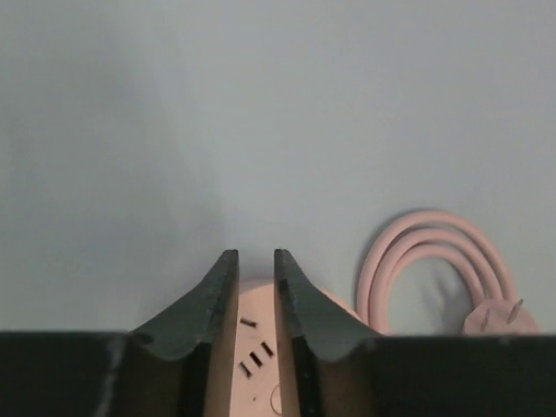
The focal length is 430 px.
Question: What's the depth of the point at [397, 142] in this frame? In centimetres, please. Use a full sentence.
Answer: The z-distance from the camera to the point at [397, 142] is 25 centimetres.

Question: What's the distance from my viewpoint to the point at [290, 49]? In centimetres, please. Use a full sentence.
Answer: The distance from the camera to the point at [290, 49] is 23 centimetres.

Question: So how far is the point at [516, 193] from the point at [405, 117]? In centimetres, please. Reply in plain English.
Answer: Straight-line distance, the point at [516, 193] to the point at [405, 117]: 10 centimetres.

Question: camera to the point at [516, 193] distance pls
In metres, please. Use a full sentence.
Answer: From the viewpoint of this photo, the point at [516, 193] is 0.28 metres away.

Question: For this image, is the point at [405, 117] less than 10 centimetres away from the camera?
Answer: No.

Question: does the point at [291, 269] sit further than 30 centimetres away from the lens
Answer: No.

